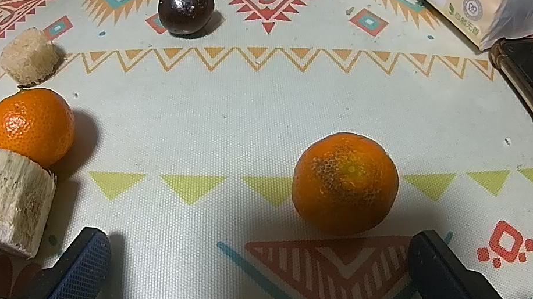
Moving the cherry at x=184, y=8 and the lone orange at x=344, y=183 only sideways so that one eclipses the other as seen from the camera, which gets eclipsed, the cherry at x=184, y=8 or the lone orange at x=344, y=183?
the cherry
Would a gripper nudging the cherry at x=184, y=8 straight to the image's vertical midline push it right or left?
right
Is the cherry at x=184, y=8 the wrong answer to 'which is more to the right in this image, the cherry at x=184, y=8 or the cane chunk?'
no
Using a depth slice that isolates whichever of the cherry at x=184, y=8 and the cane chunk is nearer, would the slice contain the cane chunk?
yes
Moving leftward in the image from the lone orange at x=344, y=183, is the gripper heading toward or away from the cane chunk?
toward
